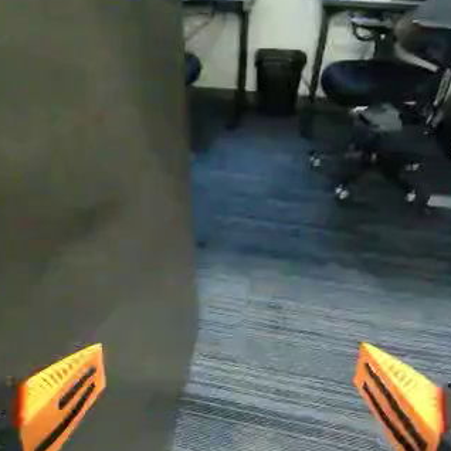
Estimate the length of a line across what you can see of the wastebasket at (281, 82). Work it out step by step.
Real span: about 29.9 cm
Opposite edges: (257, 82), (298, 82)
Apparent span = 298 - 257 = 41 px
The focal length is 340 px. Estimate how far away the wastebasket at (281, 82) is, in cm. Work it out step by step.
Depth = focal length * real span / apparent span = 340 * 29.9 / 41 = 248.0 cm
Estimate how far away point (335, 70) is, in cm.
161.5
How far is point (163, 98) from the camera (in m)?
0.544
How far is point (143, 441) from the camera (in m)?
0.660
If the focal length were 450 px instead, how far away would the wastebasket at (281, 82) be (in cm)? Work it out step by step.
Depth = focal length * real span / apparent span = 450 * 29.9 / 41 = 328.2 cm
